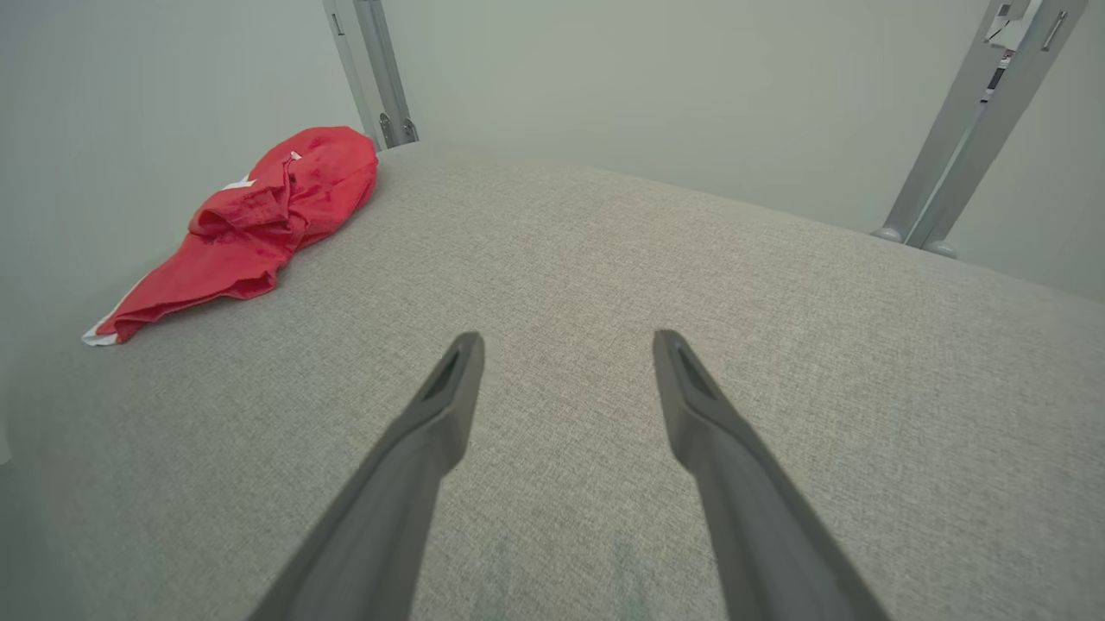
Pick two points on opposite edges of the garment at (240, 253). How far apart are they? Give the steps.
Real size ≈ 7.9 cm
Edges: (198, 208), (272, 289)
Apparent size = √((272 - 198)² + (289 - 208)²) = 110 px
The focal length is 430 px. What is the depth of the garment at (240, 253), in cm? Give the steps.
Depth = focal length · real size / apparent size = 430 · 7.9 / 110 = 30.9 cm
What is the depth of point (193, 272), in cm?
30.3
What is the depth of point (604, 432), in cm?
20.5
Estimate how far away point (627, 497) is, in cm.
18.2
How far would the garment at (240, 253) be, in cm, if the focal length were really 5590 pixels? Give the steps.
Depth = focal length · real size / apparent size = 5590 · 7.9 / 110 = 401.5 cm
